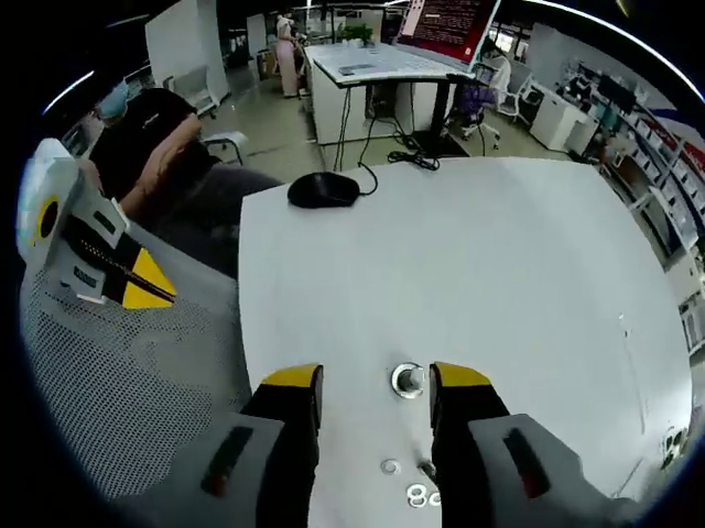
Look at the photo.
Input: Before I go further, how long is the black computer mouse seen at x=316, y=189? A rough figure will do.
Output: The longest visible dimension of the black computer mouse seen at x=316, y=189 is 11 cm.
